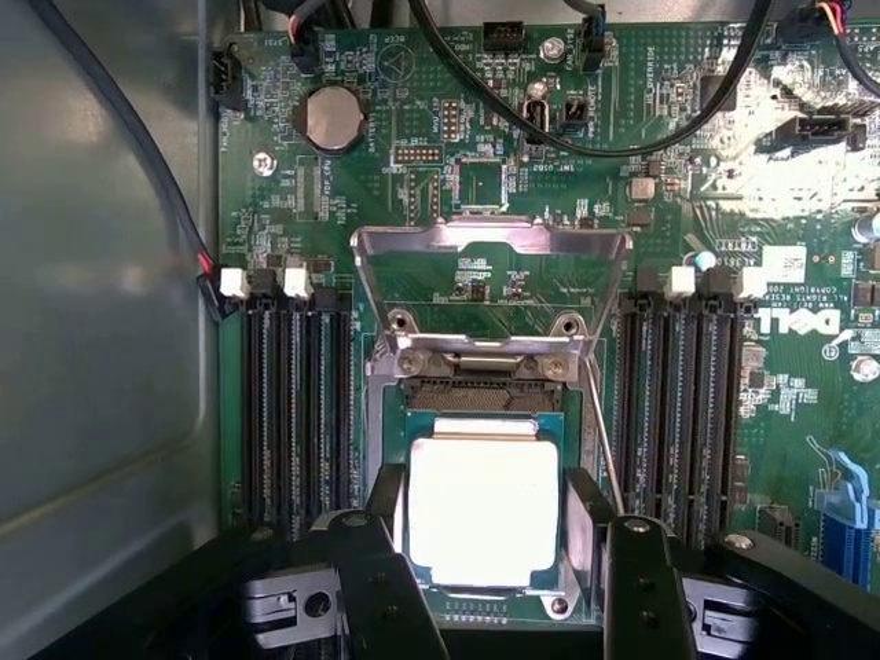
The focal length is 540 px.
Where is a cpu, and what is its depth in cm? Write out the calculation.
Position in the image: (484, 513)
Endpoints: (482, 585), (485, 440)
Size in the image = √((485 − 482)² + (585 − 440)²) = 145 px
True size ≈ 3.8 cm
Depth = focal length × true size / size in the image = 540 × 3.8 / 145 = 14.2 cm
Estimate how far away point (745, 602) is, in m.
0.092
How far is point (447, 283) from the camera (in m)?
0.181
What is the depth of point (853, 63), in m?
0.154
